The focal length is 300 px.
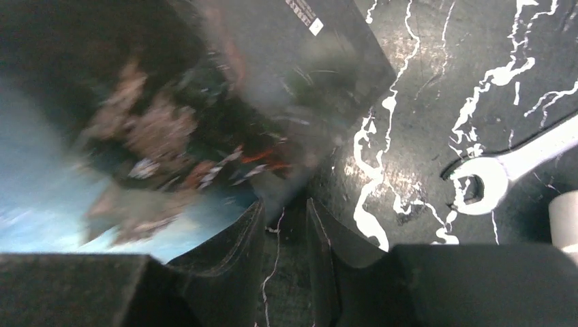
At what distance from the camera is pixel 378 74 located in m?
0.152

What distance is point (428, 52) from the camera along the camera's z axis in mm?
148

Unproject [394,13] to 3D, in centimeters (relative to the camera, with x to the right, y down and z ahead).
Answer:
(5.2, -7.5, 14.5)

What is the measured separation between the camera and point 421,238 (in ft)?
0.571

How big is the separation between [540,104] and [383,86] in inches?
3.17

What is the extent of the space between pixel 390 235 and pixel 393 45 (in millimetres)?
106

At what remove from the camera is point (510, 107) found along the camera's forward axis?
0.497ft

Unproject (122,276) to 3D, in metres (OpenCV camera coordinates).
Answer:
(-0.019, 0.012, 0.033)

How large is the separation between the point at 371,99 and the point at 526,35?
0.079 metres

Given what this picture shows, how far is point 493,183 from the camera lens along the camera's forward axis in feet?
0.525

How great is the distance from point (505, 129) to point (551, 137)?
0.89 inches

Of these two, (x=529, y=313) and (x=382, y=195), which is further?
(x=382, y=195)

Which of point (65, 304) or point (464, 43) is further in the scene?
point (464, 43)

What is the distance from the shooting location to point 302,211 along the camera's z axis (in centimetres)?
17.6

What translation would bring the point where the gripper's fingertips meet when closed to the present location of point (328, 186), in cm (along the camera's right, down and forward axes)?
(3.0, -0.6, 2.1)

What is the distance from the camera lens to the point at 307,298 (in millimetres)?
191

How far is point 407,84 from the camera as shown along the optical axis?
0.153 metres

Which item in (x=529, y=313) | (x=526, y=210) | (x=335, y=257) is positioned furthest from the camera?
(x=526, y=210)

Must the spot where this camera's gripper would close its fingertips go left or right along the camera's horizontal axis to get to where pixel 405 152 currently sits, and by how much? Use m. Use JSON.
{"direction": "right", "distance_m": 0.071}

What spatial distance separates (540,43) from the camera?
143mm

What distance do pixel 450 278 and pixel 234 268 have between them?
1.90 inches

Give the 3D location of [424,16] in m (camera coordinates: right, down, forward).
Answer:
(0.067, -0.074, 0.144)

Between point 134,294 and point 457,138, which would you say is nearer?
point 134,294

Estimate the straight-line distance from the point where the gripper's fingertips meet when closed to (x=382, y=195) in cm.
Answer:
6.4

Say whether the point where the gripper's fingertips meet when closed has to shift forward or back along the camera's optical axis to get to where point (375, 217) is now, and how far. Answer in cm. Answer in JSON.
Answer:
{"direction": "forward", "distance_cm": 2.4}

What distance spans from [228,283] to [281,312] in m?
0.152

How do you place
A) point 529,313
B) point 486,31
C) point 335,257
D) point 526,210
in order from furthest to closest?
point 526,210
point 486,31
point 335,257
point 529,313
